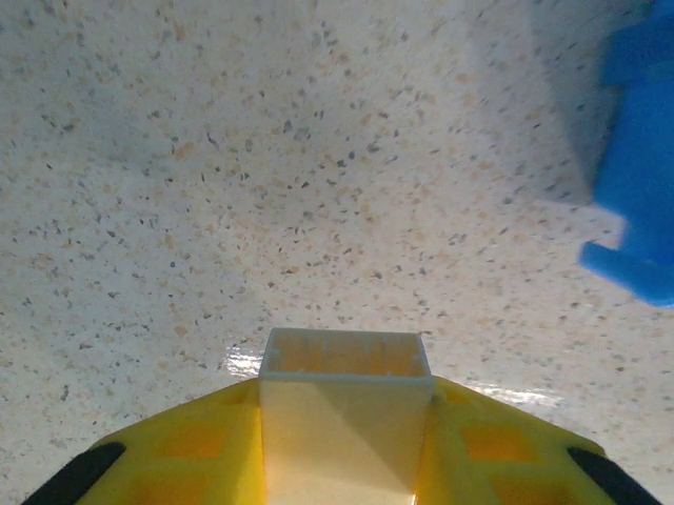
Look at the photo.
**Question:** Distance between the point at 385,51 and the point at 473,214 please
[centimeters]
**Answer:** It comes to 6cm.

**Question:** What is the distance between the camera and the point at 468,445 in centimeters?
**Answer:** 7cm from the camera.

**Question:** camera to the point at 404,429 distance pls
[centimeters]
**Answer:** It's about 8cm away.

